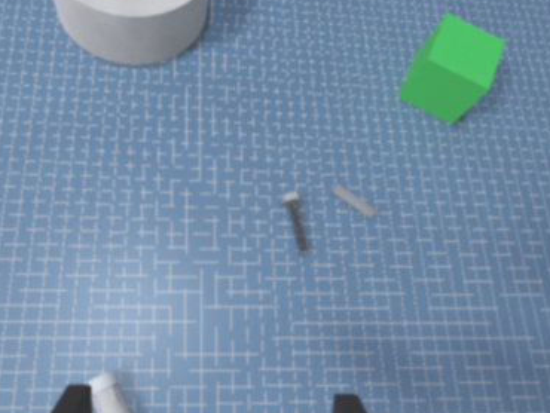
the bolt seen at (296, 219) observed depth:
13.0 inches
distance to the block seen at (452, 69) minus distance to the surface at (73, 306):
3.1 inches
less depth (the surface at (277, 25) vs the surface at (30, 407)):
the surface at (30, 407)
